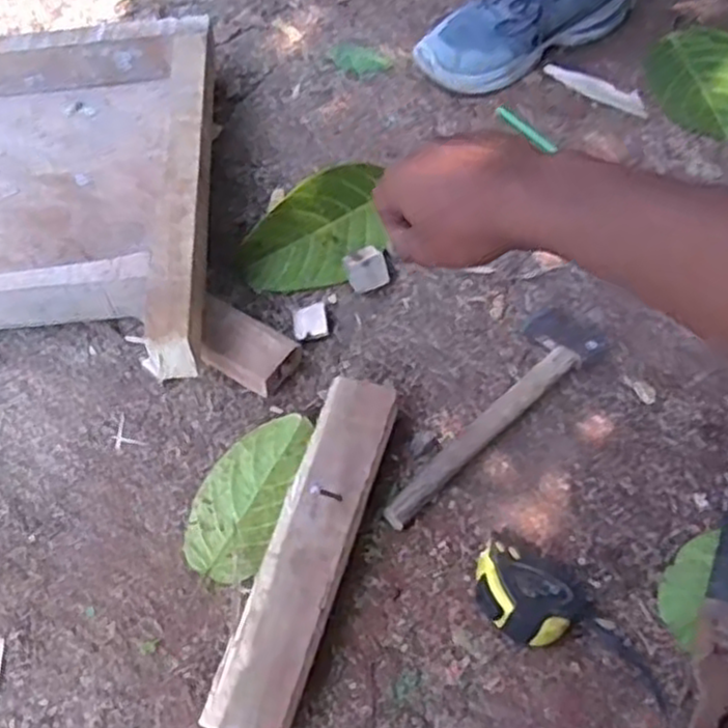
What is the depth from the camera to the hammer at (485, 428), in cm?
70.5
